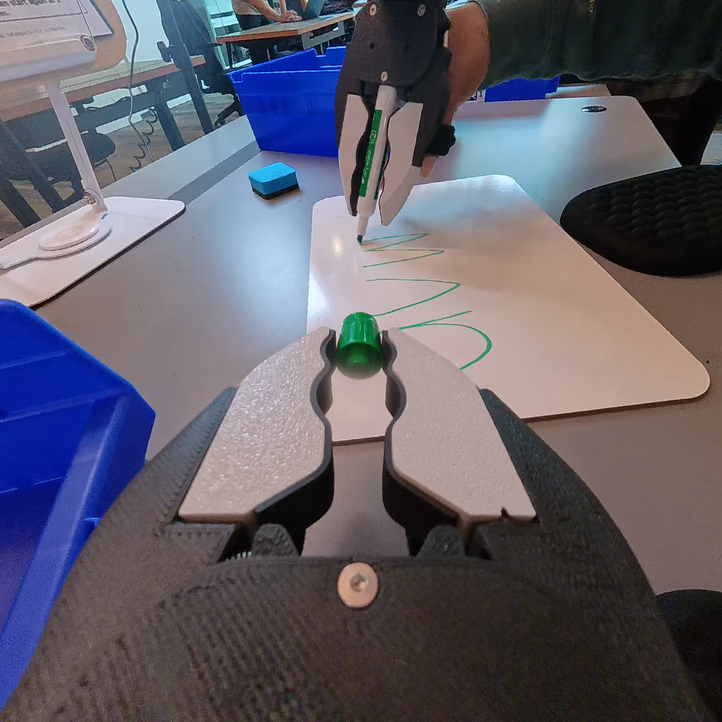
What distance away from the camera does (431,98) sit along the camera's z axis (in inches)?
9.53

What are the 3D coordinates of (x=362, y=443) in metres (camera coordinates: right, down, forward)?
(0.001, 0.045, 0.185)

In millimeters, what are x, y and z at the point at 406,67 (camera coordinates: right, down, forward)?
(33, -213, 240)

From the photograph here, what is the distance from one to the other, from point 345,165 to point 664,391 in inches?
11.26

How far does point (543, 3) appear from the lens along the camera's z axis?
24.6 centimetres

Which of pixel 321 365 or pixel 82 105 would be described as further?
pixel 82 105

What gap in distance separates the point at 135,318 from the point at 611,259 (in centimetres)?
39.1

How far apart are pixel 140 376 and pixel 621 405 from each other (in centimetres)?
30.1

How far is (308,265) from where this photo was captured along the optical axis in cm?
30.8

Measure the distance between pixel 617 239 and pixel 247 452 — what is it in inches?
12.27

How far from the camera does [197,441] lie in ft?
0.26

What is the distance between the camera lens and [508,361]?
21.0 centimetres

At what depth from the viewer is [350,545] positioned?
0.15 m

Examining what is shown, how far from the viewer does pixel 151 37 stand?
158.76 inches

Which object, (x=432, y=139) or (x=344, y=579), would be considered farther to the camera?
(x=432, y=139)

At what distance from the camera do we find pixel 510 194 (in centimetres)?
35.7

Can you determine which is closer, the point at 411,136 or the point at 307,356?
the point at 307,356

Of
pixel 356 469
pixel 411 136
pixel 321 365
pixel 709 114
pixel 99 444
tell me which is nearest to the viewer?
pixel 321 365

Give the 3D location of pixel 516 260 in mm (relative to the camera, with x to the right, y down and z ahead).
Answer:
(129, -83, 277)

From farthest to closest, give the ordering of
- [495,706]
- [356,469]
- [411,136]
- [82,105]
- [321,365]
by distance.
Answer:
[82,105]
[411,136]
[356,469]
[321,365]
[495,706]

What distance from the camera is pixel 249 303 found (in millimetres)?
278

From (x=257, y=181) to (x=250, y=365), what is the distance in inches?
11.61
